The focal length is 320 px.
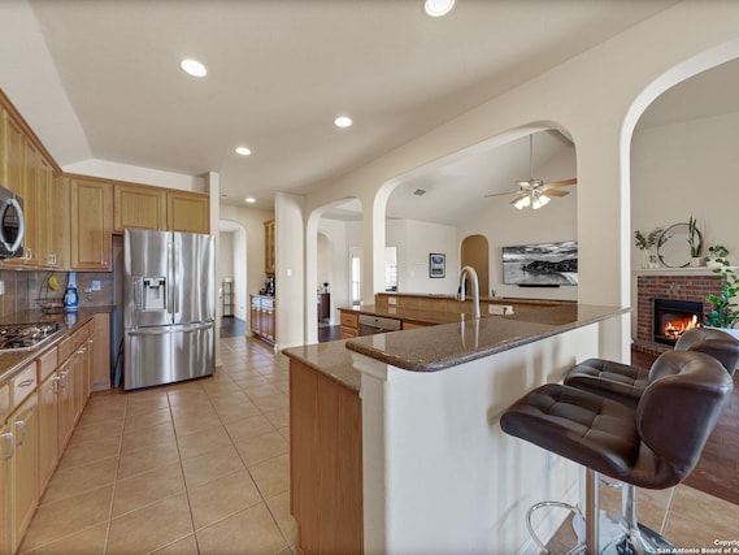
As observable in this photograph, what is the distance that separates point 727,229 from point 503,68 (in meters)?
4.04

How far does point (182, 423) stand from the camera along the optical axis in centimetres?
256

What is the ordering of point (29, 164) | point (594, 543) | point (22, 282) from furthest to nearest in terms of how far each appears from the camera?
point (22, 282)
point (29, 164)
point (594, 543)

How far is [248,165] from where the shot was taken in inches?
153

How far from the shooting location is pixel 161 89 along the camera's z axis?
7.35ft

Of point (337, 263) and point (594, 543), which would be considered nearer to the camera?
point (594, 543)

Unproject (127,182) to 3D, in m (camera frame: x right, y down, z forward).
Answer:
(-2.75, -1.07, 3.49)

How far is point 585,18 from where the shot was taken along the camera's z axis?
1787mm

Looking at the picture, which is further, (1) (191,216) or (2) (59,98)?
(1) (191,216)

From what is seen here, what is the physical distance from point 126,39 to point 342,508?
258 cm

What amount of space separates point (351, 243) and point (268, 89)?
5.70 m

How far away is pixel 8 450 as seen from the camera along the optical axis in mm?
1190

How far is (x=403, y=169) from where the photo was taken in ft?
11.0

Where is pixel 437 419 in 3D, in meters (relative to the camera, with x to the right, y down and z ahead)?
(0.20, 0.43, 0.99)

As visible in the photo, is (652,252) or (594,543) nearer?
(594,543)

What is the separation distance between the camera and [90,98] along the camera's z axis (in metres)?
2.30

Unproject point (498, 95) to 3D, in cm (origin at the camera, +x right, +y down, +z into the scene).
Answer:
(96, -137, 247)

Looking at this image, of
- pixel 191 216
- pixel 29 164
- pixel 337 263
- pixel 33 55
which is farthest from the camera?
pixel 337 263

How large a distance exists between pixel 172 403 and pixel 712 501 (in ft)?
12.6

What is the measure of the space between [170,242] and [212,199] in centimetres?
94

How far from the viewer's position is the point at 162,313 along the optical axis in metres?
3.34

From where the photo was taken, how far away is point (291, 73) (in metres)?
2.13

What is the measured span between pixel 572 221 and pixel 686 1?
5337mm
